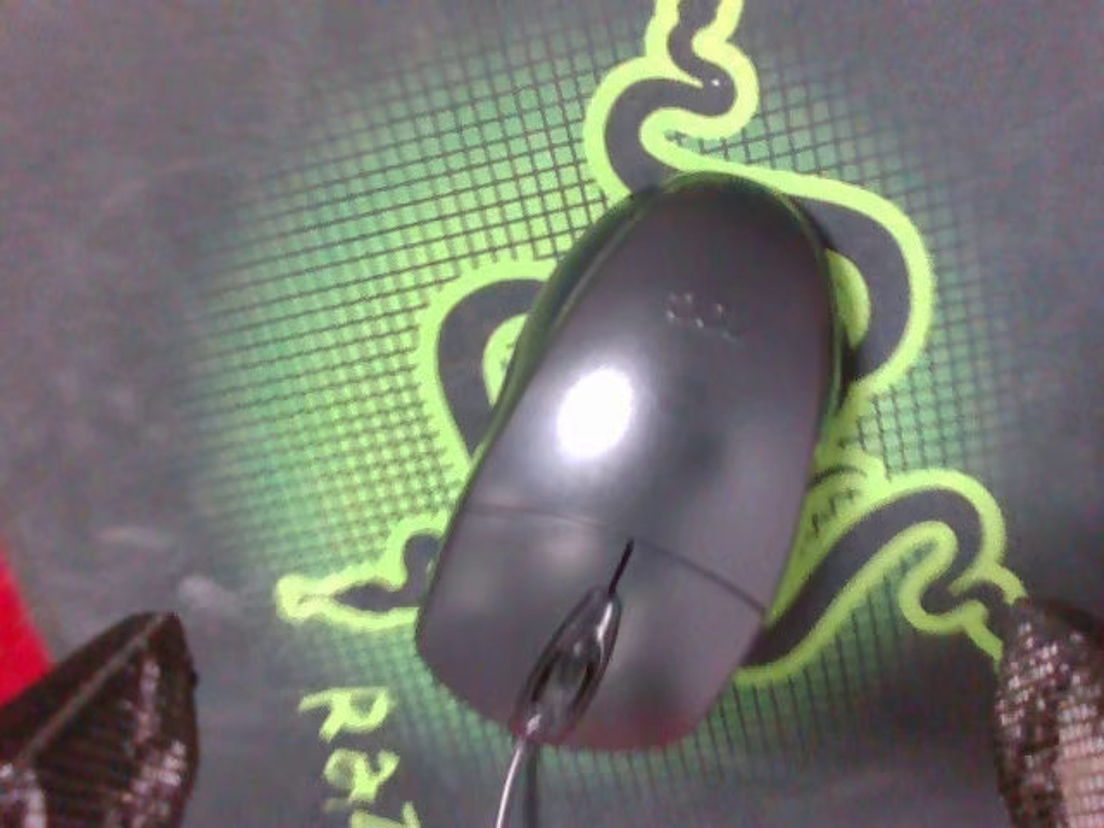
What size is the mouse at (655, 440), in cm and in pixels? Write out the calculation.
Actual size ~ 10.7 cm
Edge pixels: (543, 740), (753, 183)
Apparent size = sqrt((753 - 543)**2 + (740 - 183)**2) = 595 px
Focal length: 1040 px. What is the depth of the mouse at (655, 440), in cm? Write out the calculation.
Distance = focal length * actual size / apparent size = 1040 * 10.7 / 595 = 18.7 cm
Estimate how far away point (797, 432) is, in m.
0.170
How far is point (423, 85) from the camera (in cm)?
18.2
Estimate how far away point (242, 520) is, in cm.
21.1
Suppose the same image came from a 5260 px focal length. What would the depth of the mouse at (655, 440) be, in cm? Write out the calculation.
Distance = focal length * actual size / apparent size = 5260 * 10.7 / 595 = 94.6 cm
